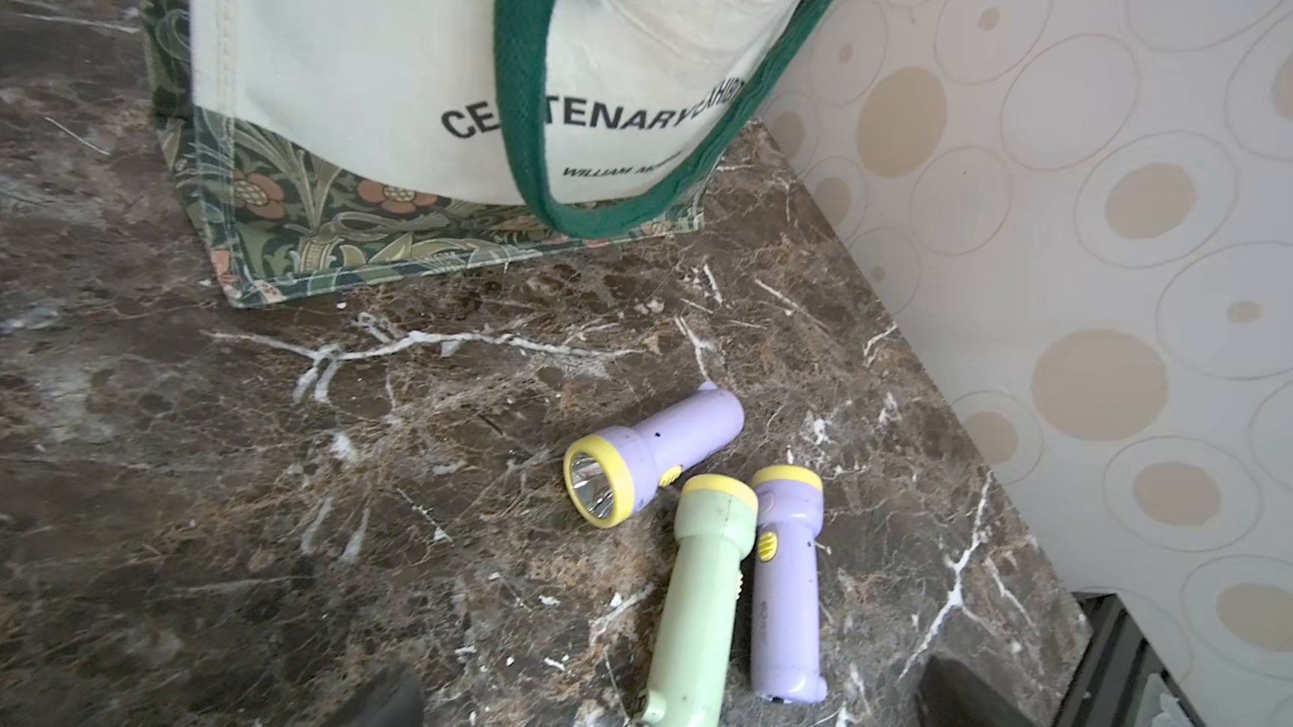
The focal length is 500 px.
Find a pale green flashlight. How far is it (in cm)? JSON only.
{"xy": [684, 682], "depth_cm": 22.8}
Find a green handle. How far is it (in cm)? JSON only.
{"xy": [519, 50], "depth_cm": 15.5}
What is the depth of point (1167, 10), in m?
0.407
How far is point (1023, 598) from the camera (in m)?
0.436
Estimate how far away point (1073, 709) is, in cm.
40.1
